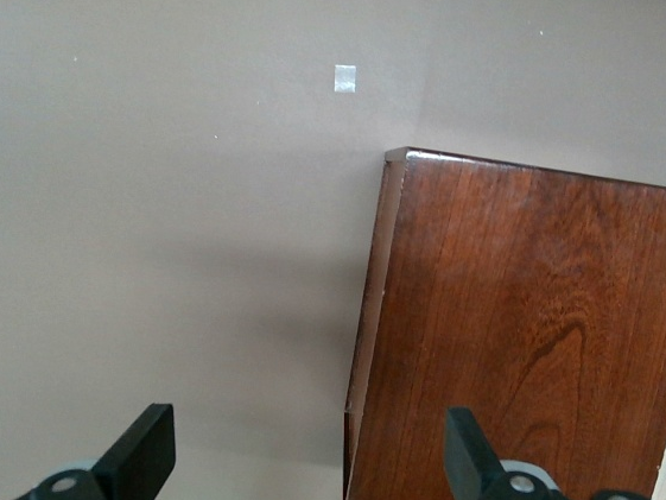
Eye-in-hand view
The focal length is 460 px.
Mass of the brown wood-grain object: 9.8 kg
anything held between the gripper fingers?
no, nothing held
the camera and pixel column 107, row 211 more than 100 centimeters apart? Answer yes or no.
No
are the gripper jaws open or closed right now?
The gripper jaws are open, with a wide gap between them.
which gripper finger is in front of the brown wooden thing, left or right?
the right one
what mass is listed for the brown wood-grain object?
9.8 kg
